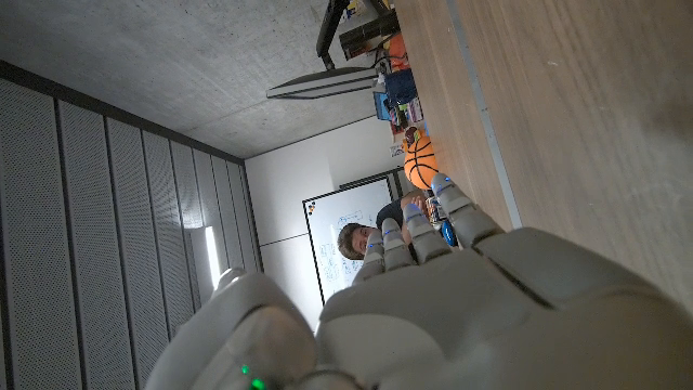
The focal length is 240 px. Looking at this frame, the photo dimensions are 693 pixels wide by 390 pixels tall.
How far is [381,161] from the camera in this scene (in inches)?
88.84

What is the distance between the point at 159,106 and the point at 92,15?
597 millimetres

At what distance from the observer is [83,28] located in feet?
3.237

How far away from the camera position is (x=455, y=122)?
13.41 inches

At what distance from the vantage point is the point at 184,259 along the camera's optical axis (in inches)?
63.52

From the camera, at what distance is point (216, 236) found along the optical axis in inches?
75.99

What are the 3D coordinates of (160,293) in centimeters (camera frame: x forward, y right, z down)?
(140.8, -109.7, 46.4)

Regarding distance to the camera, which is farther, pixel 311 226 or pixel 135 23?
pixel 311 226

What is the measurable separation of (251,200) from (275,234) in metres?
0.417

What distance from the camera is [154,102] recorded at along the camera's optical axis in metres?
1.467

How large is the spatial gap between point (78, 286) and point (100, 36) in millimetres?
1010

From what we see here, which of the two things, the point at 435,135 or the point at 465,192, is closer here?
the point at 465,192

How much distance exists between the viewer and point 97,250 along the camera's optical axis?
1.168 m

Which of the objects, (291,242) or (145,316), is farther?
(291,242)

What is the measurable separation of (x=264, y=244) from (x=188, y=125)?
1.157m

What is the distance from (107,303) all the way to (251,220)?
4.305 feet

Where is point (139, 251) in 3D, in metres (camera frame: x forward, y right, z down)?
(1.348, -1.172, 0.232)

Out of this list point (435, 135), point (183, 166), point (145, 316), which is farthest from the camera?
point (183, 166)

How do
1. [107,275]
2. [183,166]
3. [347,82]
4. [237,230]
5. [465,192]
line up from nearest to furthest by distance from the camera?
1. [465,192]
2. [347,82]
3. [107,275]
4. [183,166]
5. [237,230]

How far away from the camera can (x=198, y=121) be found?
1.765 metres

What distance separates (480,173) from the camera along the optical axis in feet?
0.979

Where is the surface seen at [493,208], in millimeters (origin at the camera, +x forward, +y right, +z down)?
(284, 172, 2)

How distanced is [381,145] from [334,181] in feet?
1.804
